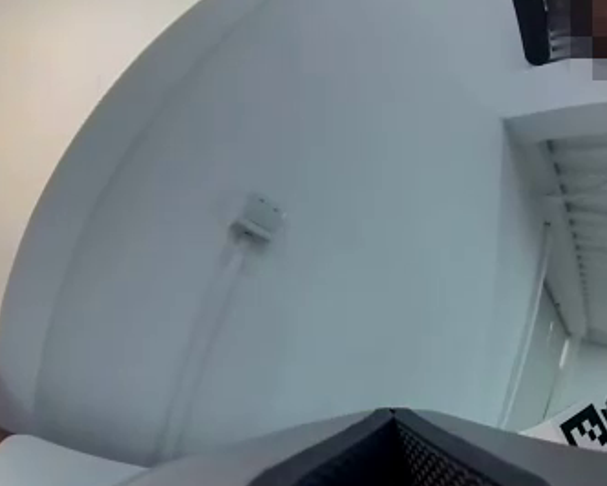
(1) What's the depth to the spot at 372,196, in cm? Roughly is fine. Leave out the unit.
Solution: 75
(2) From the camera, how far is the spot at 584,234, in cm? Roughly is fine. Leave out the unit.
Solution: 159
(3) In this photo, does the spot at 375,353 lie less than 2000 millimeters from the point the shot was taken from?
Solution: yes
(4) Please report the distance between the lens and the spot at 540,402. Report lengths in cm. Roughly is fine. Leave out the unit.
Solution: 237
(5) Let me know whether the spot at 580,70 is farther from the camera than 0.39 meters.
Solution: yes
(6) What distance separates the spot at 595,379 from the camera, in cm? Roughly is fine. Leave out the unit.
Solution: 235
